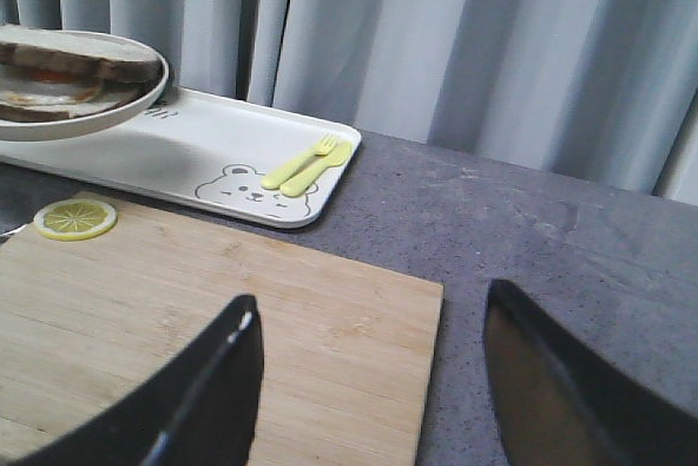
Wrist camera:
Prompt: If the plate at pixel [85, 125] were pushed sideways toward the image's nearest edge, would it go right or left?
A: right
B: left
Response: B

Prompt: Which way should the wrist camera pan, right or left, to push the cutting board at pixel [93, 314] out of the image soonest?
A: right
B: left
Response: A

